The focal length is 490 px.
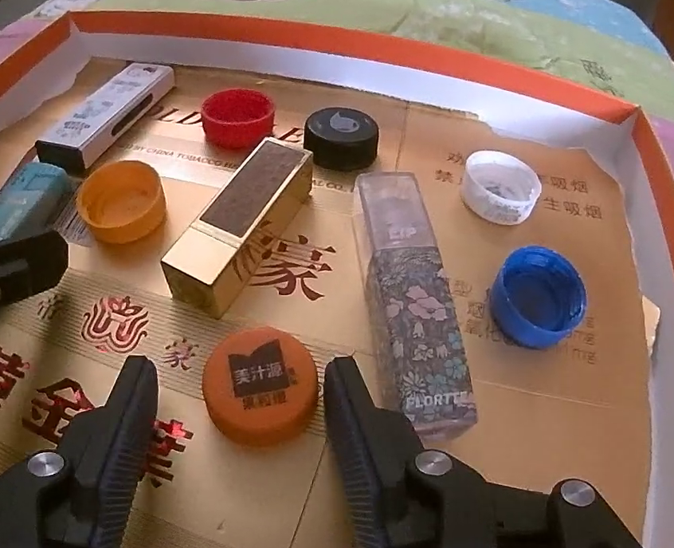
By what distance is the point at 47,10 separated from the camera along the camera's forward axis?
0.289 m

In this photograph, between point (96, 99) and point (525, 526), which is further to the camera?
point (96, 99)

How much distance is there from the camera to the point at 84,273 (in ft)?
0.478

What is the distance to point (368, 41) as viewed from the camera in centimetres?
20.3

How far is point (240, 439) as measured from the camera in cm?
11.9

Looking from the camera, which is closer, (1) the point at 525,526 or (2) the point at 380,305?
(1) the point at 525,526

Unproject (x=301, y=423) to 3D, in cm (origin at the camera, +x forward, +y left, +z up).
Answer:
(12.0, 0.8, -3.8)

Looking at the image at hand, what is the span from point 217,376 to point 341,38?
0.160 meters

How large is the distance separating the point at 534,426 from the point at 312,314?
0.074 meters

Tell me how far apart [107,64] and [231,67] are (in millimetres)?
75

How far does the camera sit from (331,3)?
0.990ft

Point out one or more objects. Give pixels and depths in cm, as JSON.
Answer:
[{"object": "floral tube", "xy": [417, 302], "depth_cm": 12.7}, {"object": "orange cap", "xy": [262, 386], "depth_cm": 11.9}, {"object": "gold box", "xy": [242, 226], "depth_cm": 13.8}]

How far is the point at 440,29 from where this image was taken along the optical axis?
0.942 feet

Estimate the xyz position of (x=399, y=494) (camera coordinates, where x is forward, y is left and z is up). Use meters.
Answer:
(0.078, -0.012, -0.038)

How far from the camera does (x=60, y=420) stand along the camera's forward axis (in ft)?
0.387

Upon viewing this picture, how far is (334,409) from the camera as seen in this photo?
11.1cm

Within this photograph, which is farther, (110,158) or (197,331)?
(110,158)

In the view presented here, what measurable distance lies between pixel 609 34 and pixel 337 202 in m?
0.342
